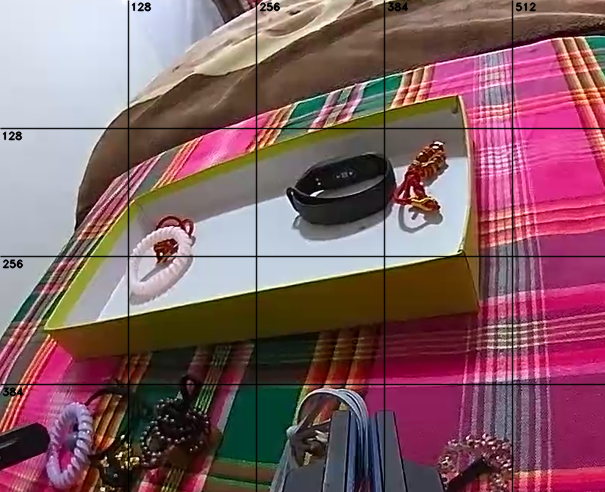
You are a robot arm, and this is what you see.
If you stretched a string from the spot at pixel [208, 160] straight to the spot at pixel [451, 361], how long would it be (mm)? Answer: Best guess: 369 millimeters.
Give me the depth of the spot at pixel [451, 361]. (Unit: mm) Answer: Somewhere near 178 millimeters.
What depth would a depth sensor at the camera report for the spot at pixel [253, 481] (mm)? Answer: The camera is 177 millimeters from the spot at pixel [253, 481].
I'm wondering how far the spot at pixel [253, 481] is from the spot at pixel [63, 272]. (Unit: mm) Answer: About 365 millimeters, straight-line.
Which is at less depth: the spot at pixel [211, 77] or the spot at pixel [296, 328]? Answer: The spot at pixel [296, 328] is closer to the camera.
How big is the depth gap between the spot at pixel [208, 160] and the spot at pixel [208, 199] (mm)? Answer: The spot at pixel [208, 160] sits 108 millimeters further back.
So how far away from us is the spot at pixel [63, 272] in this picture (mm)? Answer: Somewhere near 454 millimeters.
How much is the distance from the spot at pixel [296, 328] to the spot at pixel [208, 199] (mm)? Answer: Just about 185 millimeters.
